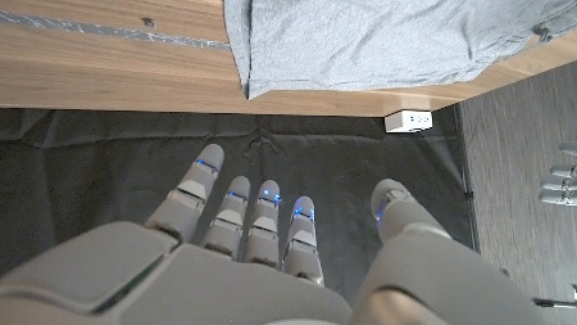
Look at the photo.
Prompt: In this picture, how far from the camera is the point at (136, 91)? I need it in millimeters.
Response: The point at (136, 91) sits about 483 mm away.

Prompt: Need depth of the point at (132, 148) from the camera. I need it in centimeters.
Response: That's 54.8 cm.

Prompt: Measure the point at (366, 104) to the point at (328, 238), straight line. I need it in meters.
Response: Just about 0.331 m.

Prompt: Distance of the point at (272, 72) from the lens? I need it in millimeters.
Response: About 464 mm.

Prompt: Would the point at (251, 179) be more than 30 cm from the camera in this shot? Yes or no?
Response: yes

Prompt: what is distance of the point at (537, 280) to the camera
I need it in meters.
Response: Around 1.522 m.

